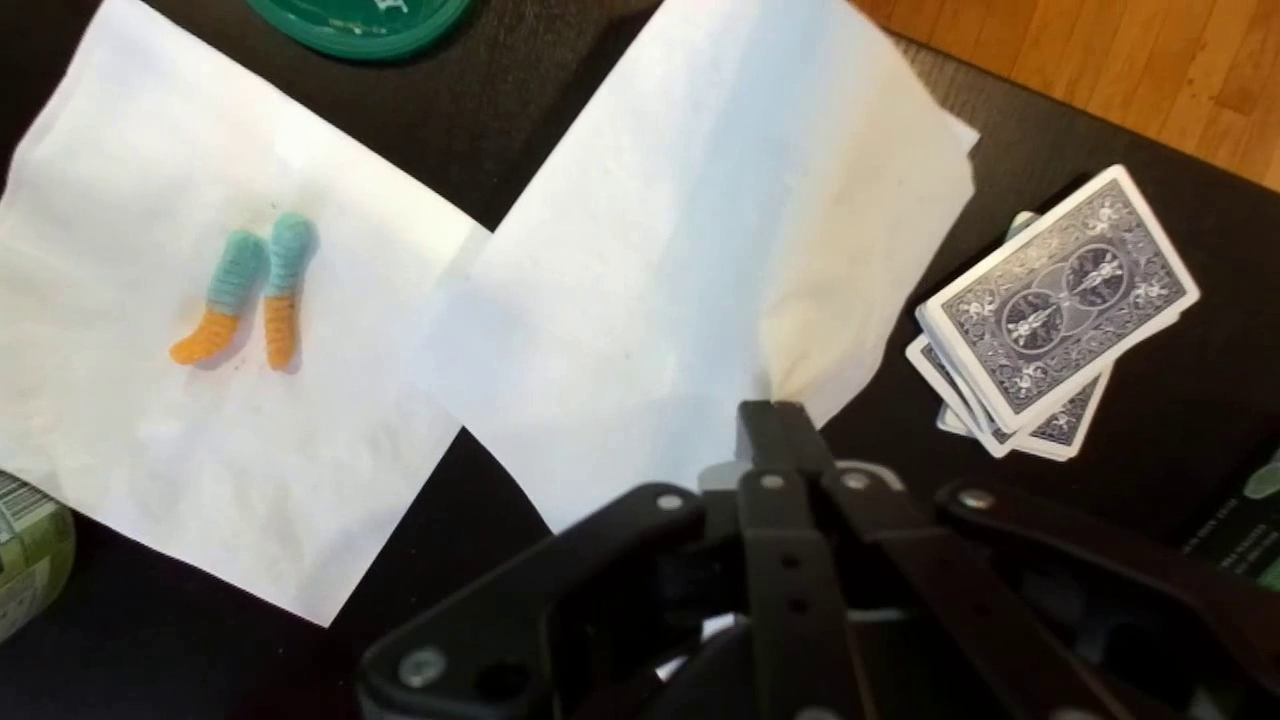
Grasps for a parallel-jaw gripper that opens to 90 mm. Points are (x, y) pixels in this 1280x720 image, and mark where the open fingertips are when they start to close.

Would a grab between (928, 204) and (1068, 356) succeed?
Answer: No

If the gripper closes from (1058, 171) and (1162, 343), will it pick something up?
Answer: Yes

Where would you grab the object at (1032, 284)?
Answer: [[974, 233], [1109, 381]]

